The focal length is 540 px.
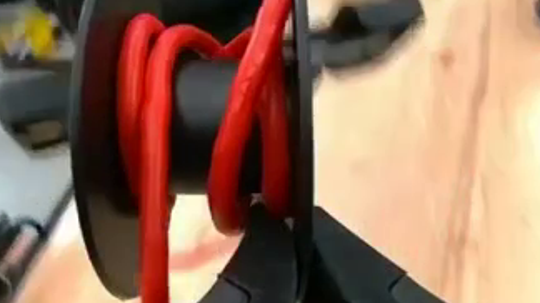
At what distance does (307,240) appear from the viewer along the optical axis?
0.09 metres

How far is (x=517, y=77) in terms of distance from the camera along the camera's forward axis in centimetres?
39.9

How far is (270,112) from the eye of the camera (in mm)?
101

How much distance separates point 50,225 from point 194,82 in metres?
0.38

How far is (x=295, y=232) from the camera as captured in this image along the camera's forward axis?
0.09 metres

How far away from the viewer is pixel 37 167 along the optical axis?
1855 millimetres

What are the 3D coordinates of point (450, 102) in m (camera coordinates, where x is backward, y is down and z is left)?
(-0.402, -0.036, -0.131)

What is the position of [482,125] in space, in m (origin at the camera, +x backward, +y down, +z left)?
(-0.378, -0.018, -0.144)

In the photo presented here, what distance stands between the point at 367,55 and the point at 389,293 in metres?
0.21

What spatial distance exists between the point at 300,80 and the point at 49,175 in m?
1.88

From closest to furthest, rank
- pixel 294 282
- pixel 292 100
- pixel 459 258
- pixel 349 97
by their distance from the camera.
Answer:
pixel 294 282, pixel 292 100, pixel 459 258, pixel 349 97

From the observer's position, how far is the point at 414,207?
34.8 cm

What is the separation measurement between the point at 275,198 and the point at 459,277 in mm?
240

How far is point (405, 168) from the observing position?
14.62 inches

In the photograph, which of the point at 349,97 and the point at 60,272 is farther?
the point at 349,97

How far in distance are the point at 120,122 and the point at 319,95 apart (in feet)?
1.16

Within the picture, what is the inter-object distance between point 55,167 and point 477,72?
5.486ft

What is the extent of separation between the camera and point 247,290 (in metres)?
0.07

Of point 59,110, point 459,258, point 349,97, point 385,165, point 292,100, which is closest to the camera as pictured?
point 292,100

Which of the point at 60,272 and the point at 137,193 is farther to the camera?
the point at 60,272

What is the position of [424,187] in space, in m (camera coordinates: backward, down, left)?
(-0.357, 0.023, -0.099)

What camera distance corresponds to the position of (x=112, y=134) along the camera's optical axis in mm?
106

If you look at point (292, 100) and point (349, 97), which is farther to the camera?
point (349, 97)
